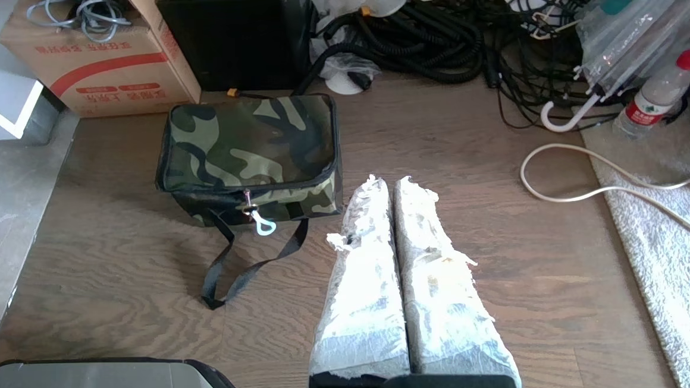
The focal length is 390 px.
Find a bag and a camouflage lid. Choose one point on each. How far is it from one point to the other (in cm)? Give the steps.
Bag: at (248, 167), depth ≈ 66.3 cm
Camouflage lid: at (245, 143), depth ≈ 67.7 cm
Gap across the image ≈ 4.5 cm
Depth gap = 67.7 − 66.3 = 1.4 cm
Straight-line distance = √(gap across the image² + depth gap²) = √(4.5² + 1.4²) = 4.7 cm
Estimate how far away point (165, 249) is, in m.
0.783
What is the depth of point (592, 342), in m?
0.653
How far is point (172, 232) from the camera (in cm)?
79.9
